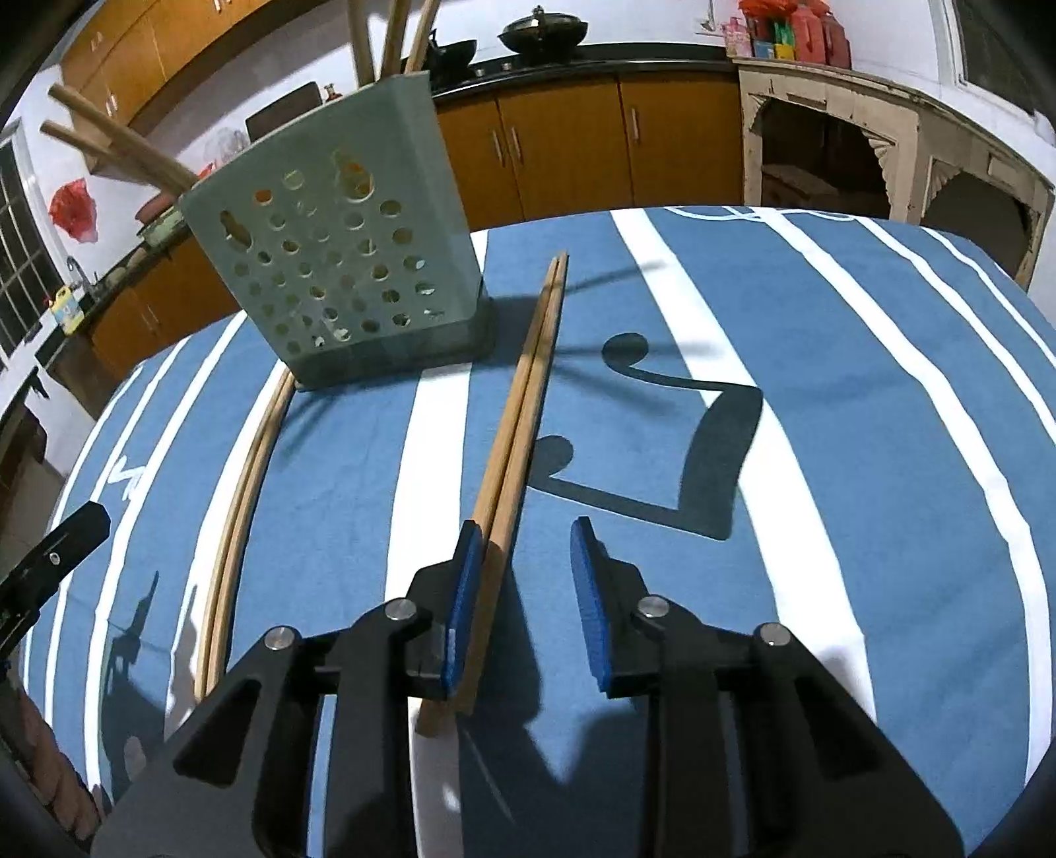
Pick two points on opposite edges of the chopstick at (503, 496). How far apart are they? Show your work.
Actual size ≈ 1.6 cm
Opposite edges: (479, 490), (520, 501)
Size in the image = √((520 - 479)² + (501 - 490)²) = 42 px
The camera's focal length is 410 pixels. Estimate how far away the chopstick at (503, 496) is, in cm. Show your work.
Depth = focal length × actual size / size in the image = 410 × 1.6 / 42 = 15.6 cm
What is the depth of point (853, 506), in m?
0.12
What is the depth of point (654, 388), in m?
0.17
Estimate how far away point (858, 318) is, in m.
0.18
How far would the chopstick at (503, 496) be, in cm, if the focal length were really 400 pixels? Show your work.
Depth = focal length × actual size / size in the image = 400 × 1.6 / 42 = 15.2 cm
